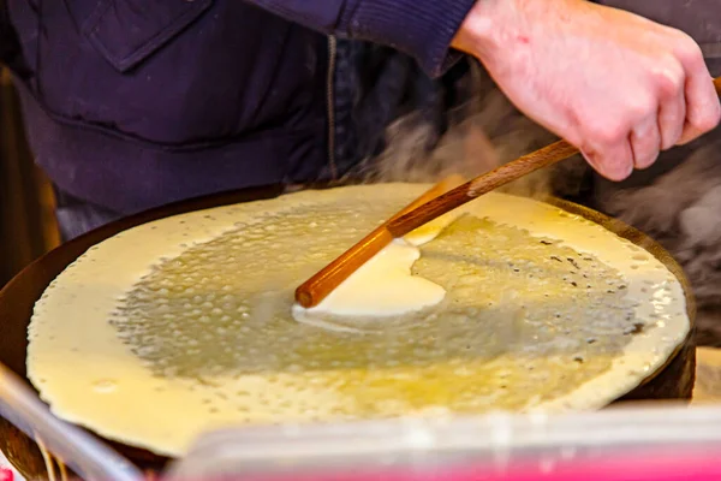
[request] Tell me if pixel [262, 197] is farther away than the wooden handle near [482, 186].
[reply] Yes
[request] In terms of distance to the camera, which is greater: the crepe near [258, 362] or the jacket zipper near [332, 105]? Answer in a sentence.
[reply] It would be the jacket zipper.
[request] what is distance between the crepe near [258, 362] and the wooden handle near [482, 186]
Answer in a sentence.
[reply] The distance is about 18.3 cm.
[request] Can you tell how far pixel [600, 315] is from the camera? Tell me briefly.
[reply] Close to 72.0 cm.
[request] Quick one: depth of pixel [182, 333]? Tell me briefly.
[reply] 71.8 cm.
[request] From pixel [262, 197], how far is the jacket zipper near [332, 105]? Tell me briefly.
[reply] Just about 11.8 cm.
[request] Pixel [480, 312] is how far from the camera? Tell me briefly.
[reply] 73.3 cm or so.
